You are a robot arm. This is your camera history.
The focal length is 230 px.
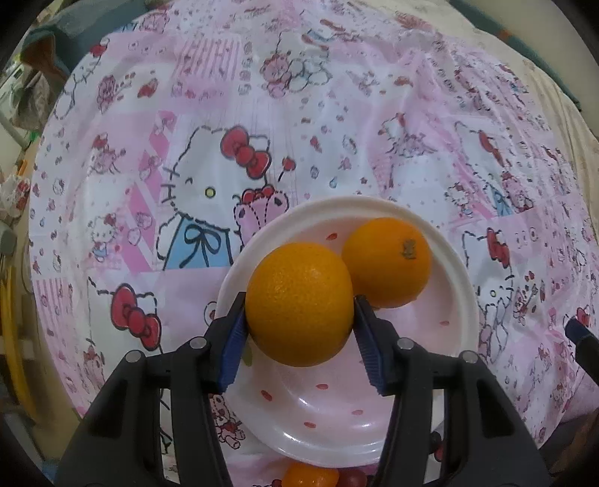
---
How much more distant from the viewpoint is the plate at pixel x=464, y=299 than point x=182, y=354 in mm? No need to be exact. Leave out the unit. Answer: 83
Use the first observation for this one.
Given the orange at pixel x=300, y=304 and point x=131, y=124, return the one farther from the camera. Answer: point x=131, y=124
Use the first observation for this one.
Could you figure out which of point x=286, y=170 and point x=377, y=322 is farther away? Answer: point x=286, y=170
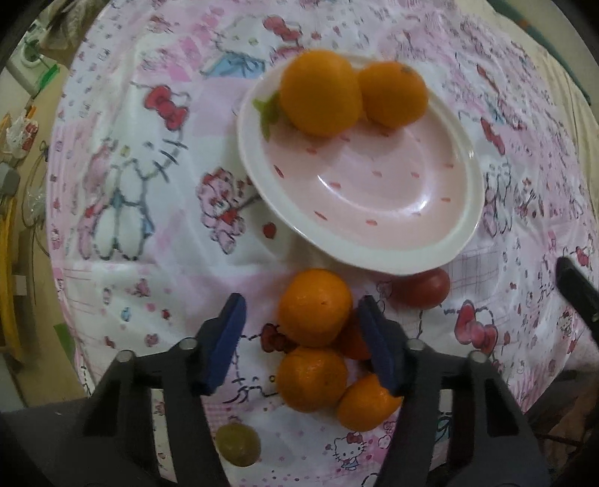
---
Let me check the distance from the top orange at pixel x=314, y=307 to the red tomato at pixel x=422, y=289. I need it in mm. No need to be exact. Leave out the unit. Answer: 73
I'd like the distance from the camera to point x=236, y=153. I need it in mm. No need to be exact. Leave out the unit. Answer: 141
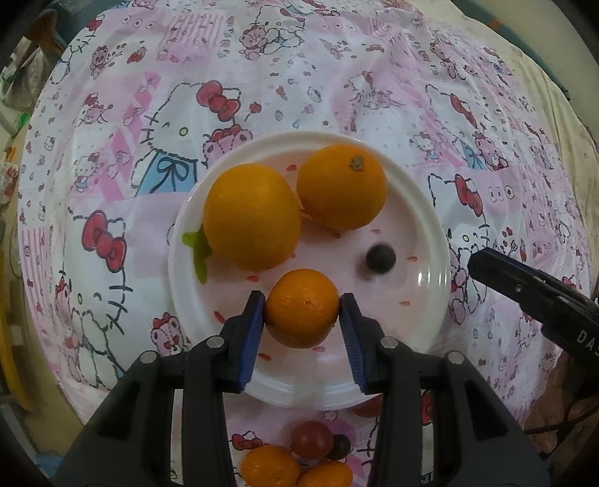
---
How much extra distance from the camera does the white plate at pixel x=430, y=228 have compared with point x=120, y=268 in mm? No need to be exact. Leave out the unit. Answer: 41
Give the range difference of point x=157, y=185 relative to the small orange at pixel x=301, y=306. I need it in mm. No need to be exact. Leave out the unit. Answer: 43
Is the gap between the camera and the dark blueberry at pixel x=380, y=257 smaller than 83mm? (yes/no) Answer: no
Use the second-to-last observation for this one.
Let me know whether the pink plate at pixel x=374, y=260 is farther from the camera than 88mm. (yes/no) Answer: yes
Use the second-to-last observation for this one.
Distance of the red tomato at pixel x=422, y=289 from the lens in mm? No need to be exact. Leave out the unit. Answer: 129
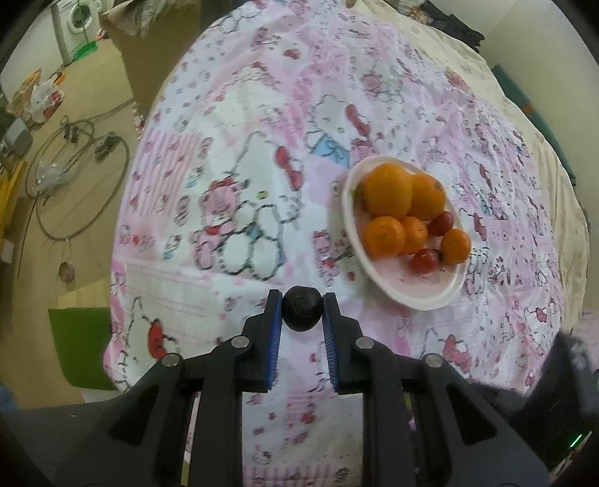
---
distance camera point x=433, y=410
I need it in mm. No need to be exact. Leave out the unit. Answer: 45
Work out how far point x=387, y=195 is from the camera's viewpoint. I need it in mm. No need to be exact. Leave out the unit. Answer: 220
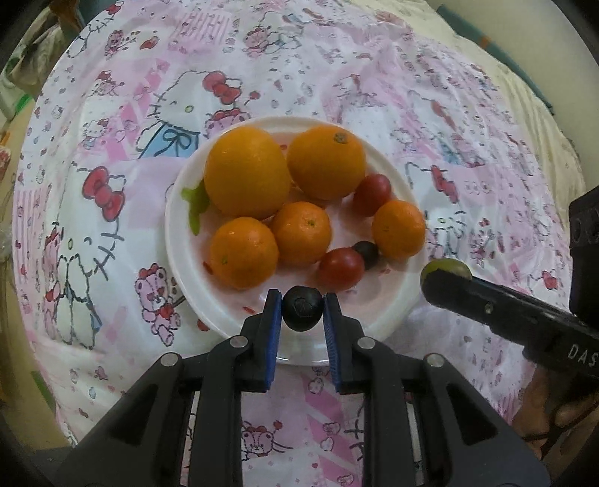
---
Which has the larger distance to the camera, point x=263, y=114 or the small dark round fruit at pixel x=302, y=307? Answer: point x=263, y=114
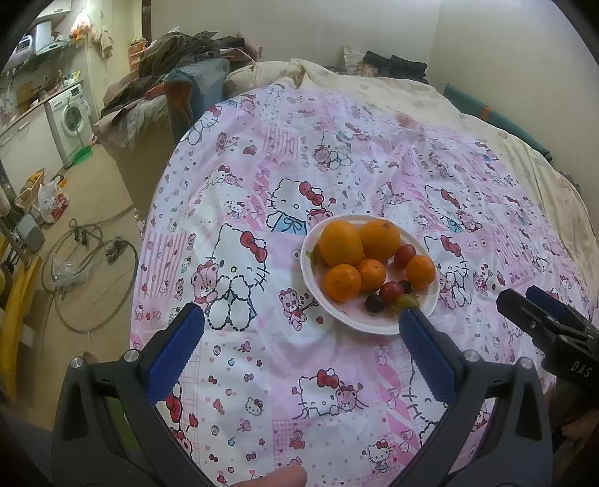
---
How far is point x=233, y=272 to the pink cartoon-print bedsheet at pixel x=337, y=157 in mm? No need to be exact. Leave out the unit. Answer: 340
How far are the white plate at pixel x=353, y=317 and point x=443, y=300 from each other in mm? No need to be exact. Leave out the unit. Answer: 140
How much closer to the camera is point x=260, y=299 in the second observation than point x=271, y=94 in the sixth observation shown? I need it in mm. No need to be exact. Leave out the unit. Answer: 450
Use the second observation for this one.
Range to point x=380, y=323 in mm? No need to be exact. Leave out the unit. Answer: 89
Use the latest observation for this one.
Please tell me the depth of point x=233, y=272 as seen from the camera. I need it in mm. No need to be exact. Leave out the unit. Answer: 252
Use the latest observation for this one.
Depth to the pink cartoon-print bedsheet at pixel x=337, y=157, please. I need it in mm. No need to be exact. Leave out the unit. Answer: 468
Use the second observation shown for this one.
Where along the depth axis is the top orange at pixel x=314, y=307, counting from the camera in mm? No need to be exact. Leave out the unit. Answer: 110
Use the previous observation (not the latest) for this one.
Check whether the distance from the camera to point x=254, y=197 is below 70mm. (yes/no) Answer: no
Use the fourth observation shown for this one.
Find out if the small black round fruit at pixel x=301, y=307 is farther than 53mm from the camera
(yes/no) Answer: yes
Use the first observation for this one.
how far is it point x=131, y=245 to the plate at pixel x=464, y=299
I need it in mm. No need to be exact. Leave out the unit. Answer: 263
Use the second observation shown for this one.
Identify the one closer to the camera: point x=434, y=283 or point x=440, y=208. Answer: point x=434, y=283
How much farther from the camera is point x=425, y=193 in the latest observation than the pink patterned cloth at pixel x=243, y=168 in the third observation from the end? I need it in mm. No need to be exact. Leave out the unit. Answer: 240
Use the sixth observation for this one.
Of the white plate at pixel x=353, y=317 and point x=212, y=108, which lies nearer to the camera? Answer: white plate at pixel x=353, y=317
